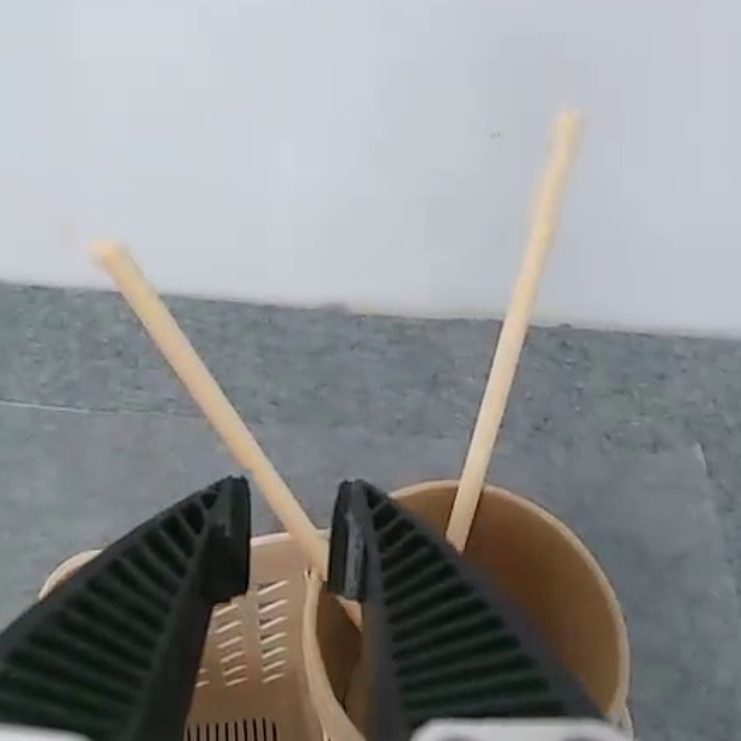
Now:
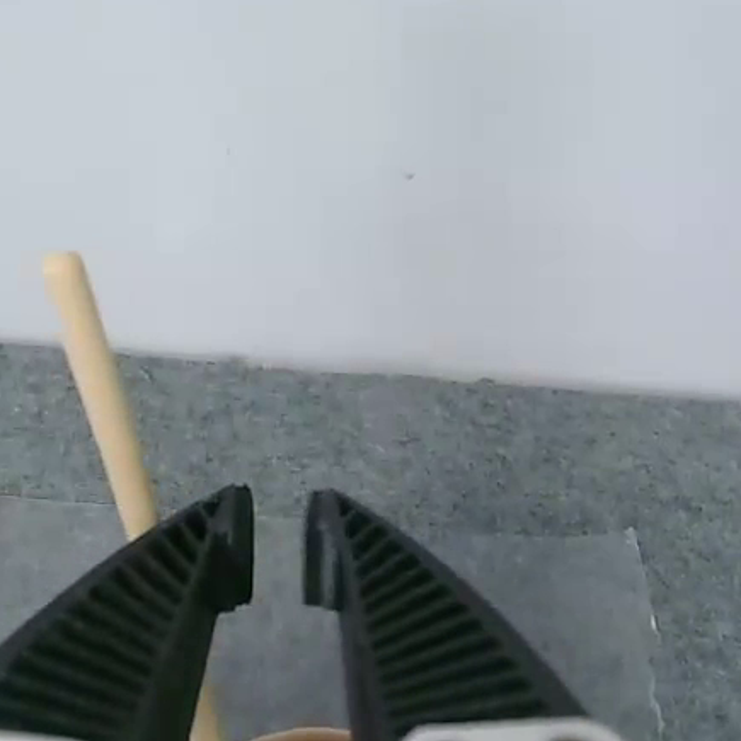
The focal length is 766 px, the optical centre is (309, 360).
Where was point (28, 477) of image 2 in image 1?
[172, 399]
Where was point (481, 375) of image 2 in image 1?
[560, 321]
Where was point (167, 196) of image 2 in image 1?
[289, 160]
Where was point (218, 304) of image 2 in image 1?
[327, 256]
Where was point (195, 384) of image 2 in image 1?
[306, 327]
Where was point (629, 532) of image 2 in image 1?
[697, 450]
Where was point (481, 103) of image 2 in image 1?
[559, 68]
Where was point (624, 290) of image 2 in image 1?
[690, 236]
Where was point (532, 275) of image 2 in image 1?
[605, 223]
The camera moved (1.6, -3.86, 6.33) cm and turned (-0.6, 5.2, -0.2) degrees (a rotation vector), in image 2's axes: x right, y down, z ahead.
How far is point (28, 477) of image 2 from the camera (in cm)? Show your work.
Same point in image 1: (172, 399)
Lens distortion: small
Corrected for the turn = (172, 399) rotated by (0.6, -5.2, 0.2) degrees = (99, 391)
Shift in y = 391 - 477 = -86 px
Pixels from centre = 391 - 360 = 31 px
Depth = (focal length × move down - pixels from centre × move ahead) / shift = (766 × (-3.86) - 31 × 6.33) / (-86) = (-2956.76 - 196.23) / (-86) = -3152.99 / (-86) = 36.7 cm
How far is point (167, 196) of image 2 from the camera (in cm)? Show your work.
Same point in image 1: (289, 160)
Lens distortion: small
Corrected for the turn = (289, 160) rotated by (0.6, -5.2, 0.2) degrees = (220, 150)
Shift in x = 220 - 167 = 53 px
Pixels from centre = 220 - 309 = -89 px
Depth = (focal length × move right - pixels from centre × move ahead) / shift = (766 × 1.6 - (-89) × 6.33) / 53 = (1225.6 - (-563.37)) / 53 = 1788.97 / 53 = 33.8 cm
